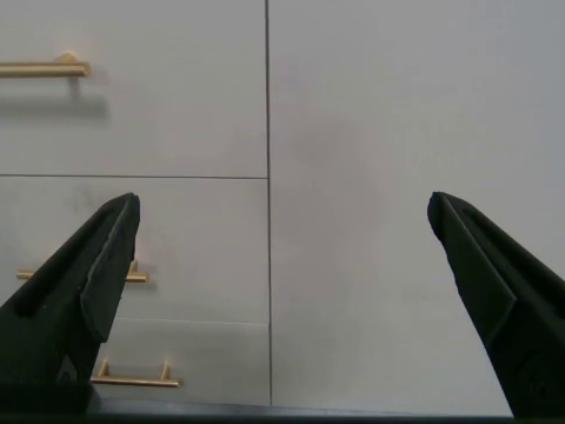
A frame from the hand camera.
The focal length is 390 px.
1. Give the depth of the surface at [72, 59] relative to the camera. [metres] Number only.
0.264
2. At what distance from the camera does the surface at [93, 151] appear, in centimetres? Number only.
31.6
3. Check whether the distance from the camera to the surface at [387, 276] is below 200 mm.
No
